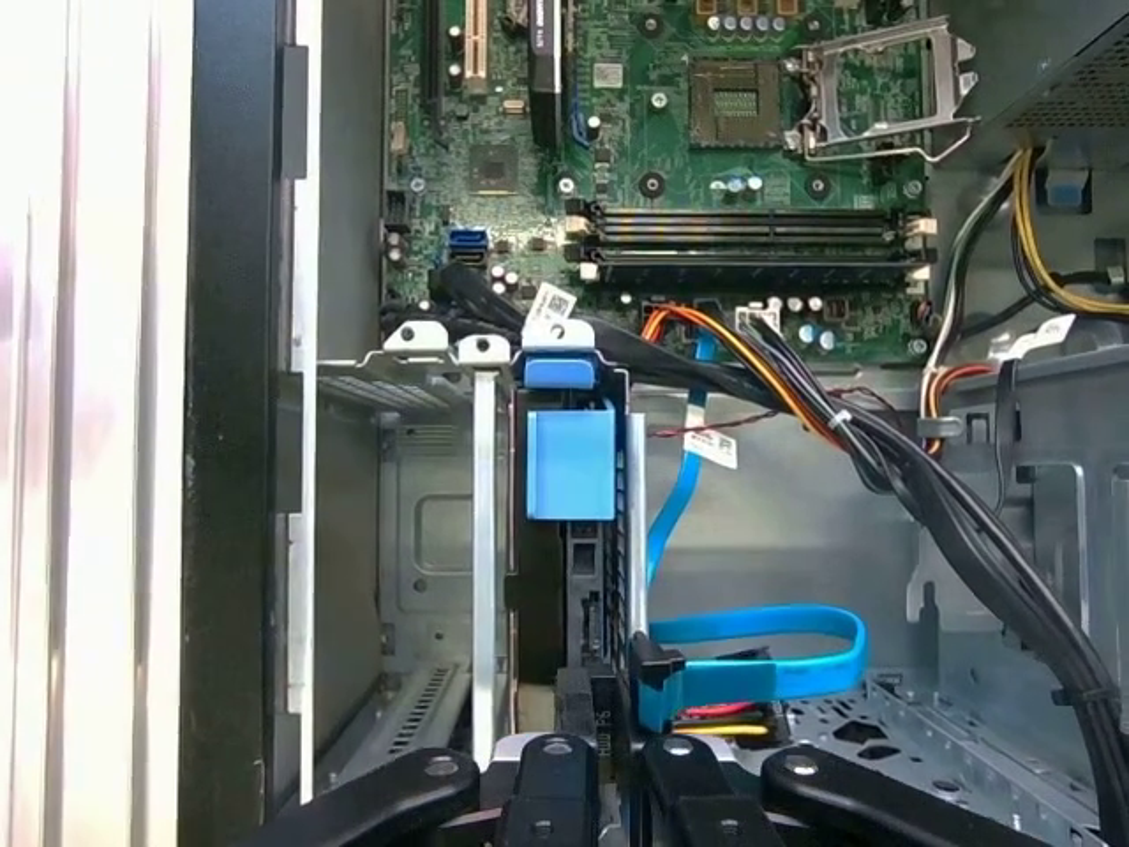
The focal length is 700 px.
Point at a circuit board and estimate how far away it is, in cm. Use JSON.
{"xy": [688, 97], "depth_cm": 31.6}
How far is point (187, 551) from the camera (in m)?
0.150
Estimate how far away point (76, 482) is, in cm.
32.3
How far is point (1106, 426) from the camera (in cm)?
21.3
